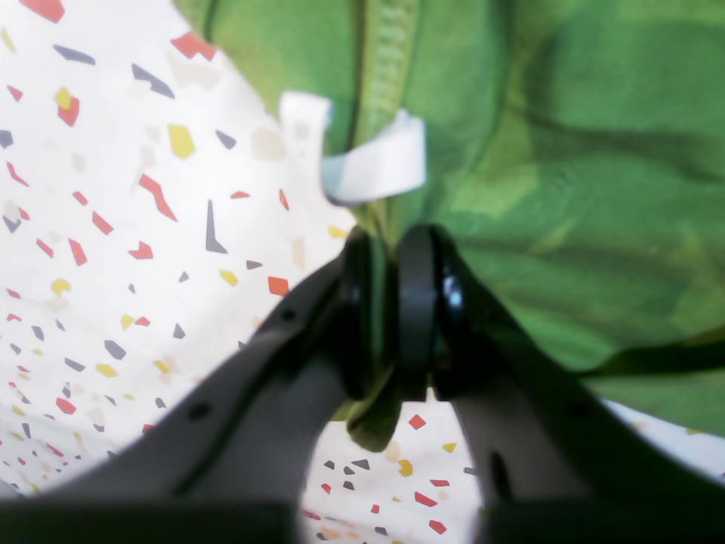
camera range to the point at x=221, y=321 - 7.5 inches
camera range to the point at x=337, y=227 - 5.8 inches
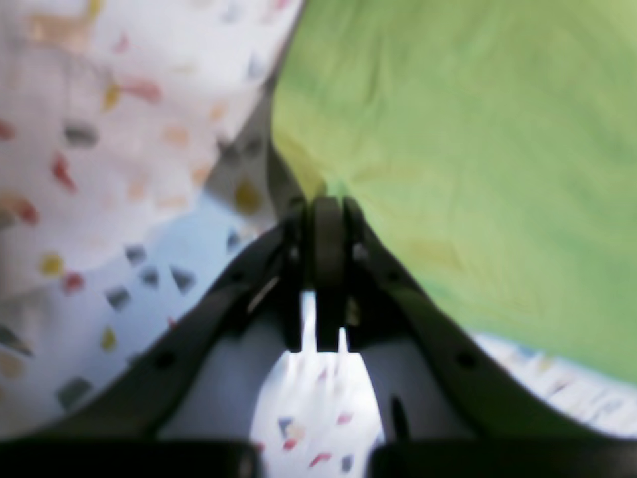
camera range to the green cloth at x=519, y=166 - 7.1 inches
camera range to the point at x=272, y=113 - 6.0 inches
